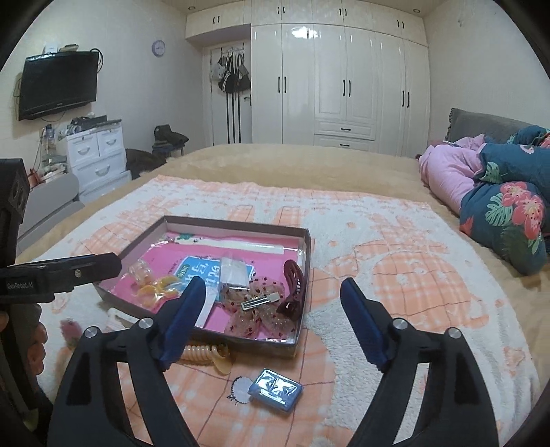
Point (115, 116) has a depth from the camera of 141 cm.
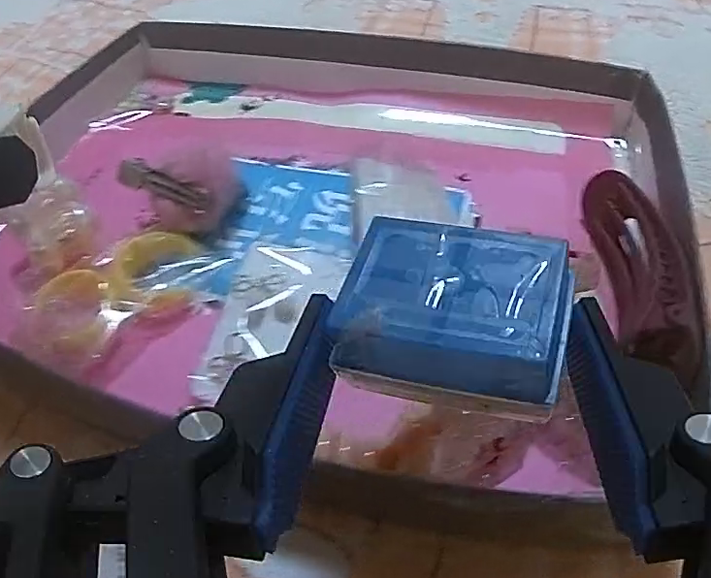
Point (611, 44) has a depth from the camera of 34 cm.
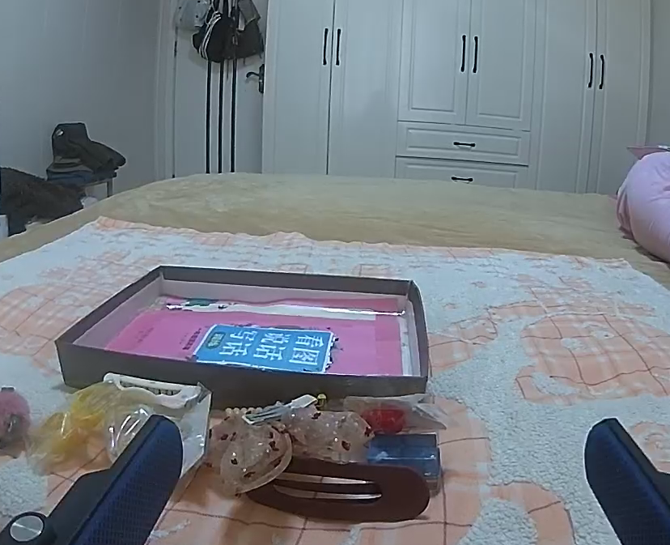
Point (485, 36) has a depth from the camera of 256 cm.
